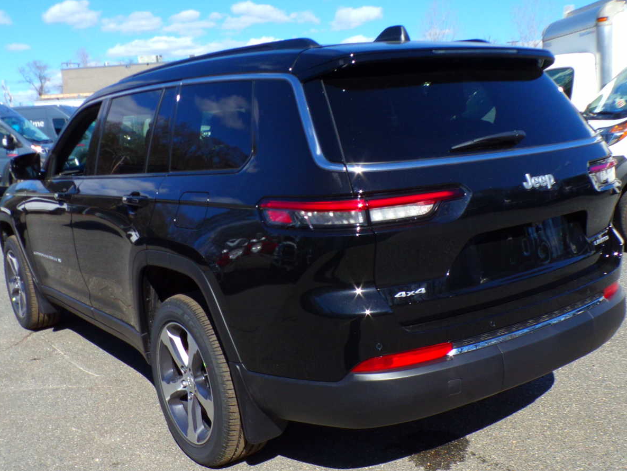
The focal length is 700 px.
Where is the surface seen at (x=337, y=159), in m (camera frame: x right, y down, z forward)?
(0.09, -0.28, 2.57)

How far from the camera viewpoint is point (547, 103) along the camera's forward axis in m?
3.28

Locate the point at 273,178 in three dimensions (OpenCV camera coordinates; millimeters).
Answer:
(-156, -222, 2715)

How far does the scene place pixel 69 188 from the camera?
14.6ft

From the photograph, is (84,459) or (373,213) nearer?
(373,213)

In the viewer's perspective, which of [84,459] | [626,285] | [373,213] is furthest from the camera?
[626,285]

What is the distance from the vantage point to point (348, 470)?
324 centimetres

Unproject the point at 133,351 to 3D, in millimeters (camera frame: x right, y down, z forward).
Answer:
(-1328, 856, 5174)

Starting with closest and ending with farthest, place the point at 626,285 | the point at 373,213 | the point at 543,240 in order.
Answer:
1. the point at 373,213
2. the point at 543,240
3. the point at 626,285

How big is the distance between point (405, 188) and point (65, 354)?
354cm

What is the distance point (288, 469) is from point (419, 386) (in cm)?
102

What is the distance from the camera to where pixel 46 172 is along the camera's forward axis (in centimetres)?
500

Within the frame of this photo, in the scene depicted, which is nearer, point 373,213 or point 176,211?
point 373,213

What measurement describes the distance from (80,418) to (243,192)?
6.57ft

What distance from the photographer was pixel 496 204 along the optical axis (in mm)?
2717

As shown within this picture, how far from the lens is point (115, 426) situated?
387 centimetres

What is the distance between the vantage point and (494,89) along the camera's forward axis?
3122 millimetres

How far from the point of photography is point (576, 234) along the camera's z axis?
3.13 meters

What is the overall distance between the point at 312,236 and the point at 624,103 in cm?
593

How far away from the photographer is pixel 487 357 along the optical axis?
2.71 metres

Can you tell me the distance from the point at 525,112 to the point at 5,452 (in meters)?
3.10

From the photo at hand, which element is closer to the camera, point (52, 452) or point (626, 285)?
point (52, 452)

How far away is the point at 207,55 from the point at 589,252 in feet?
6.98
